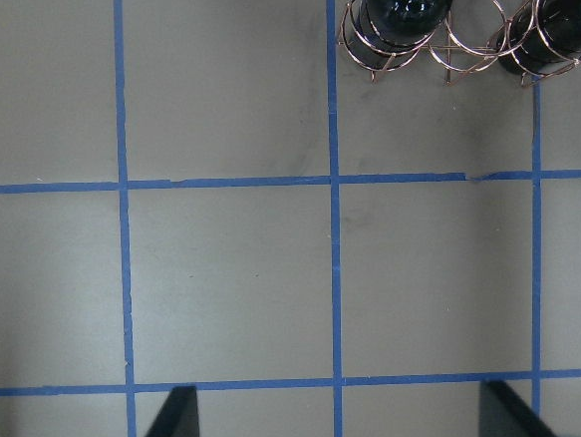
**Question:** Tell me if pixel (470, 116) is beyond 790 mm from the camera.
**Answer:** No

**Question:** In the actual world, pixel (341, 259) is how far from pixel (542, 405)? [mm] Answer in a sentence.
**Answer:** That's roughly 303 mm.

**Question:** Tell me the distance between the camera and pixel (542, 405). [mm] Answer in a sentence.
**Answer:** Pixel (542, 405) sits about 545 mm away.

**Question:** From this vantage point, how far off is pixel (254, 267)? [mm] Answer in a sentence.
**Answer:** Its depth is about 541 mm.

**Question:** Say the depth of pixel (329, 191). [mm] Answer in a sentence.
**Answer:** It's about 536 mm away.

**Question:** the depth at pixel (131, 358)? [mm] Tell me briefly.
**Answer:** About 548 mm from the camera.

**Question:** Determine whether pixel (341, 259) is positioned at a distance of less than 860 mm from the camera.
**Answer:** Yes

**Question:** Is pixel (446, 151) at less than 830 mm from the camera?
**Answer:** Yes

